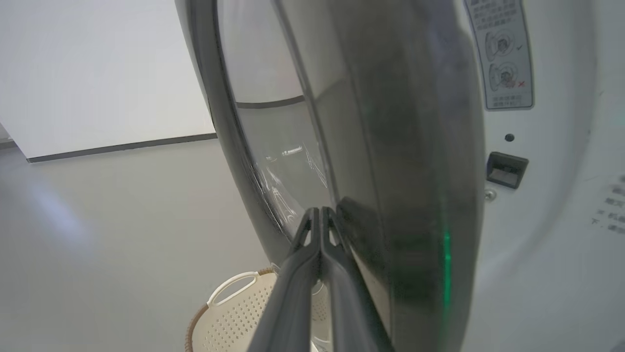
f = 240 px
Please tell me the depth of the surface at (107, 268) as seen from the camera. A rough figure will do.
approximately 666 millimeters
Give the depth of the surface at (87, 313) relative to the camera. A rough figure will do.
approximately 548 millimeters
What's the distance to the surface at (216, 252) from the camera position? A rough figure will do.
approximately 690 millimeters
Is the distance from the camera to the surface at (160, 334) greater than the distance to the surface at (184, 265)? Return a boolean.
false
What is the depth value of the surface at (177, 278)? A rough figure will do.
approximately 622 millimeters
If I drew a straight line from the surface at (216, 252) to the surface at (184, 265), how long would it be? A rough figure will do.
approximately 86 millimeters
what depth is the surface at (118, 268) at
A rough figure will do.
approximately 662 millimeters
how far the surface at (118, 268) from the surface at (177, 278)
A rough figure will do.
approximately 203 millimeters
